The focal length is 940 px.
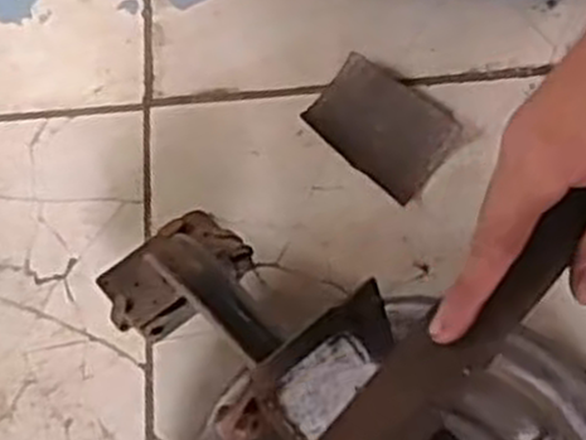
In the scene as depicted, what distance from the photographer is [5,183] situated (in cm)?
72.6

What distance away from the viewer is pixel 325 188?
0.693 m

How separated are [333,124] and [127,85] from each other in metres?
0.161

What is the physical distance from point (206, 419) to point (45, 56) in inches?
11.85

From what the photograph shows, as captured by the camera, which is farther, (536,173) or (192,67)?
(192,67)

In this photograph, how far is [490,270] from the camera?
390 millimetres

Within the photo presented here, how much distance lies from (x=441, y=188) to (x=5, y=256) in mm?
323

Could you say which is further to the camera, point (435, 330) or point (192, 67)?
point (192, 67)

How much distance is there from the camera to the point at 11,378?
0.710 metres

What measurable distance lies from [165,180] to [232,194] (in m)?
0.051

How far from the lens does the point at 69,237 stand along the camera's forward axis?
71.3 cm

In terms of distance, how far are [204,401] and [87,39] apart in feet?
0.942

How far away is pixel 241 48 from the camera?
72.1 cm

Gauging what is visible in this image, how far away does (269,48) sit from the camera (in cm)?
71.9

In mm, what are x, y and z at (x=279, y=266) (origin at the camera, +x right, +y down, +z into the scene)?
(-9, 33, 692)

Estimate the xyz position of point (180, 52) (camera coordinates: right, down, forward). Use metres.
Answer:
(-0.086, -0.129, 0.726)

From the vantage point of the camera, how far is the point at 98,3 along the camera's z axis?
0.737 m

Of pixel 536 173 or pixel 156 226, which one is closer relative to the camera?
pixel 536 173

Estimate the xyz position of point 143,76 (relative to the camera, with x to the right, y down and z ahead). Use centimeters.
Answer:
(-11.4, -11.0, 72.6)

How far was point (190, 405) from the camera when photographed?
2.232ft

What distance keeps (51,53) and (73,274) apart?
17.1 cm
